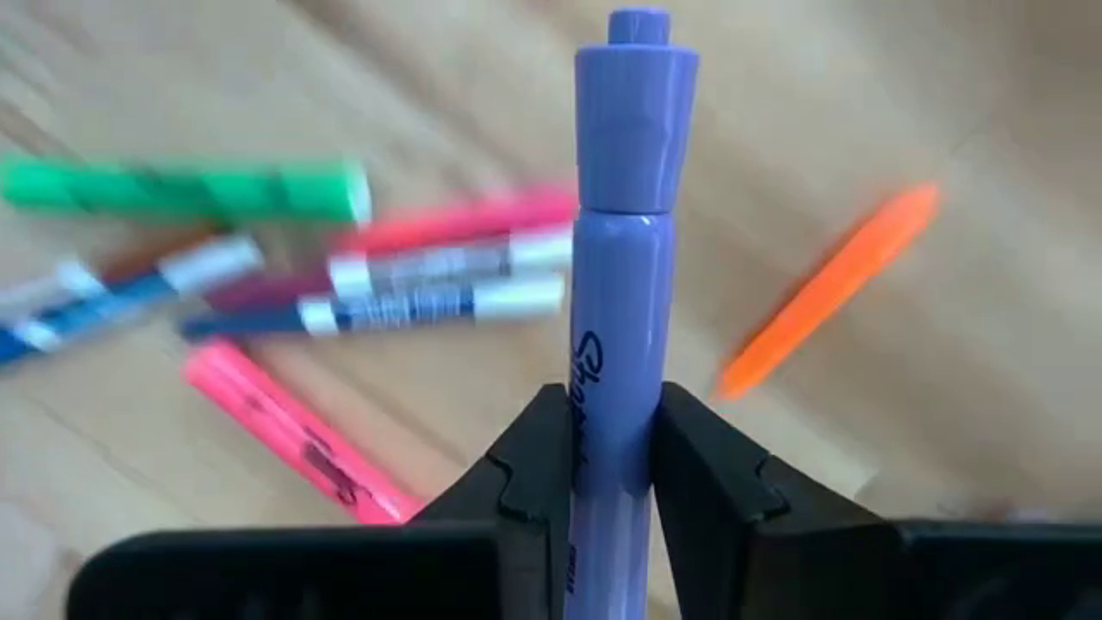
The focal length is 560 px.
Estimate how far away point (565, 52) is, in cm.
18.8
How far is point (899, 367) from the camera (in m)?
0.197
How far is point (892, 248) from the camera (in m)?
0.188
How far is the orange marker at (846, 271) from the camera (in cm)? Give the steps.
Actual size ≈ 10.2 cm
Edges: (722, 396), (934, 184)
Size in pixels = √((934 - 722)² + (396 - 184)²) = 300 px
Depth = focal length · actual size / size in pixels = 560 · 10.2 / 300 = 19.0 cm
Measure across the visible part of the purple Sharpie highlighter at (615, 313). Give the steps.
Actual size ≈ 1.6 cm
Edges: (572, 313), (669, 315)
Size in pixels = √((669 - 572)² + (315 - 313)²) = 97 px
